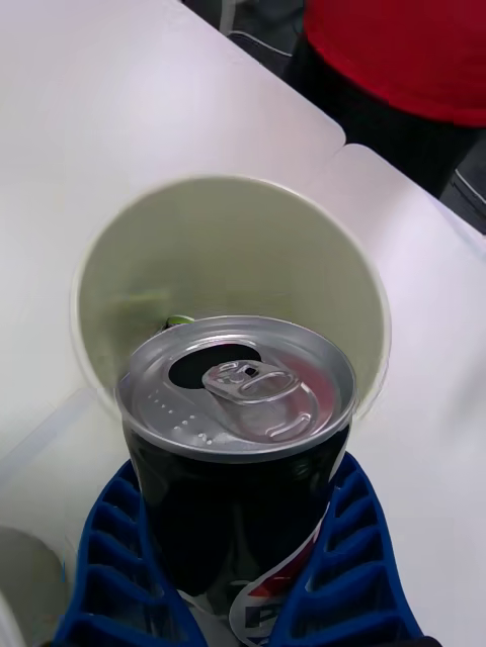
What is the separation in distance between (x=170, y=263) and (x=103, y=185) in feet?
0.847

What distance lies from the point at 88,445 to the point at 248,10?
2.673 meters

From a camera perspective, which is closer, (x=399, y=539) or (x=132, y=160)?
(x=399, y=539)

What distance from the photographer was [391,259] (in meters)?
0.584

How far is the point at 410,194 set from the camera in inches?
25.34

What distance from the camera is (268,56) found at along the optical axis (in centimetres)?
212.0

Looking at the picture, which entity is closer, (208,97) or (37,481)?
(37,481)

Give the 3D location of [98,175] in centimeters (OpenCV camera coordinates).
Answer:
(-19.5, -20.6, 54.1)

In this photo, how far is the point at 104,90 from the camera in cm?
60.3

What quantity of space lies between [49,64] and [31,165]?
0.199 metres

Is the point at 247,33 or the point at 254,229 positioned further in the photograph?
the point at 247,33

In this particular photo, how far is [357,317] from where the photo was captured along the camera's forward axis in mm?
293

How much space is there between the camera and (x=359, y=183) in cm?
63.2

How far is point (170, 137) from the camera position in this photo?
59.3 cm

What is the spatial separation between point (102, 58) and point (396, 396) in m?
0.677

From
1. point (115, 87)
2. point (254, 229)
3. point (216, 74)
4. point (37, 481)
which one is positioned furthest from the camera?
point (216, 74)

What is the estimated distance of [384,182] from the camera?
64.3cm

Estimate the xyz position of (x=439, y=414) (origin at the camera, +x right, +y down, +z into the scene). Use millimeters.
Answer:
(252, 114, 502)

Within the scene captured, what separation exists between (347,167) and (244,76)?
9.59 inches

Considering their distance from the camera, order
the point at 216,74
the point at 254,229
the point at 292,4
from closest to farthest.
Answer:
1. the point at 254,229
2. the point at 216,74
3. the point at 292,4

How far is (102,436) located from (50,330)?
13.6cm

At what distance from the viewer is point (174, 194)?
285mm

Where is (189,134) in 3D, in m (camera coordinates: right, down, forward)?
(-0.079, -0.291, 0.603)
